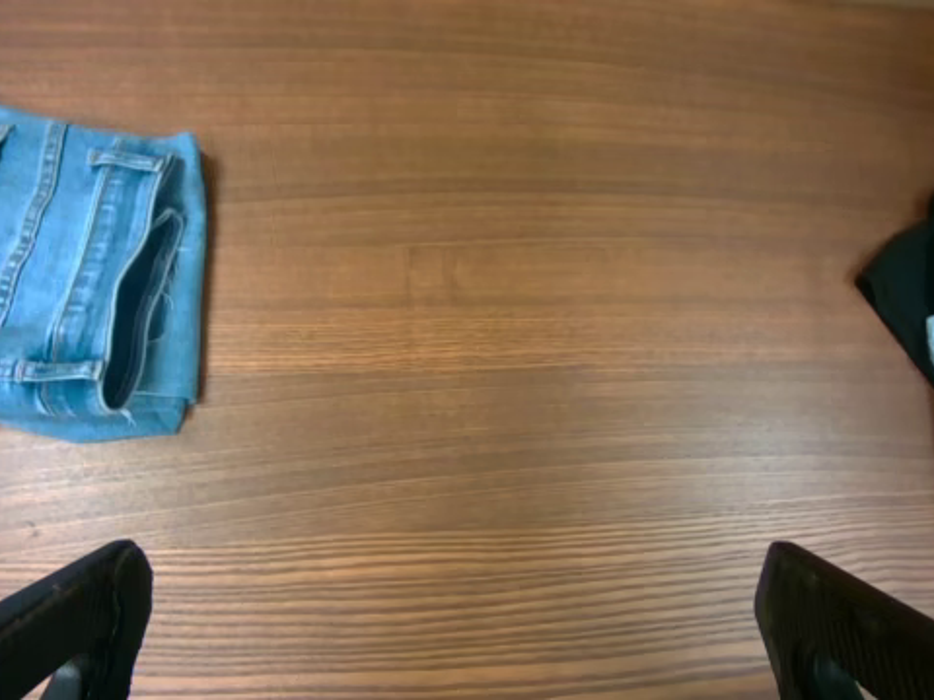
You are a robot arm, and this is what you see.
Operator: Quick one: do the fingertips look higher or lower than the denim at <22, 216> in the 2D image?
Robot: Lower.
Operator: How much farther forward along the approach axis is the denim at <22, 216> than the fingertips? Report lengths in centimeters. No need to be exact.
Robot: Approx. 34 centimeters.
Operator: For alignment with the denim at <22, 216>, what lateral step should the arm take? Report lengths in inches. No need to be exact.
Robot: 11 inches to the left.
